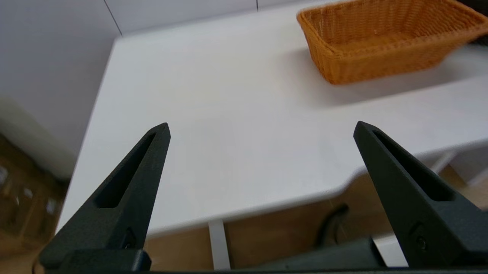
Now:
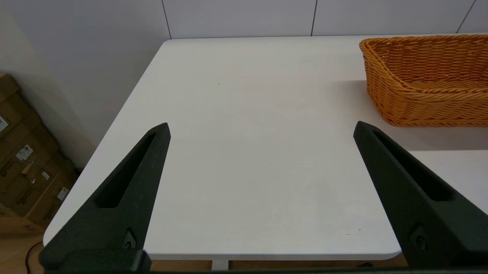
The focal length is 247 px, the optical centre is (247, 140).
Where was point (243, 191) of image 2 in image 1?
[216, 167]
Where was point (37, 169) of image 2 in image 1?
[18, 189]
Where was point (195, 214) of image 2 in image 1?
[180, 193]
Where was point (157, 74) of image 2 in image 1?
[117, 76]
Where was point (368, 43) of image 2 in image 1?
[303, 14]
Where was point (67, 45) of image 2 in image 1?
[13, 59]
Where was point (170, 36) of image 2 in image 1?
[120, 31]
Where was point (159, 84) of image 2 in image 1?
[121, 85]
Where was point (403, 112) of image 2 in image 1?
[339, 72]
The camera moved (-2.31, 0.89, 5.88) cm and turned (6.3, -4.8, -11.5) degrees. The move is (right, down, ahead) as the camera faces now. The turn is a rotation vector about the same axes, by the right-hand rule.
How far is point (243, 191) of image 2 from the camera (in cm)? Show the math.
In image 1: (216, 167)
Lens distortion: small
With the camera's turn undone = (216, 167) rotated by (-6.3, 4.8, 11.5) degrees = (229, 190)
Parallax in x = 229 - 243 = -14 px
Pixels from centre = 229 - 247 = -18 px
Depth = (focal length · move right - pixels from centre · move ahead) / parallax = (247 · (-2.31) - (-18) · 5.88) / (-14) = (-570.57 - (-105.84)) / (-14) = -464.73 / (-14) = 33.2 cm
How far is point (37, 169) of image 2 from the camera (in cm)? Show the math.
In image 1: (18, 189)
Lens distortion: small
With the camera's turn undone = (18, 189) rotated by (-6.3, 4.8, 11.5) degrees = (43, 170)
Parallax in x = 43 - 37 = 6 px, too small to triangulate
Estimated depth ≈ 103.5 cm
